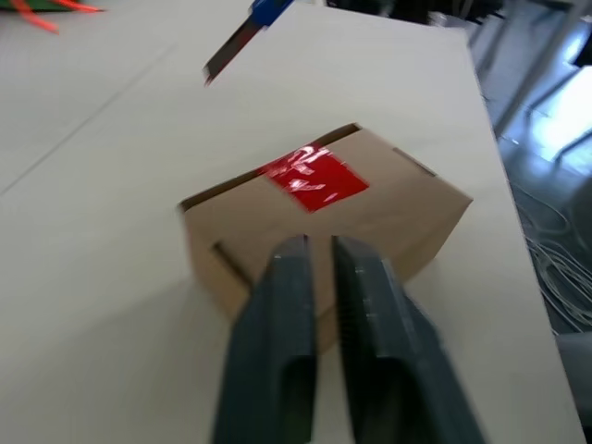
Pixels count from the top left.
the spot at (557, 361) depth estimate:
21.3 centimetres
dist the spot at (557, 361) to the spot at (265, 178):
20.3 centimetres
lens-to-spot at (453, 211) distance:
20.7 centimetres
shallower of the spot at (273, 215) and the spot at (536, 324):
the spot at (273, 215)
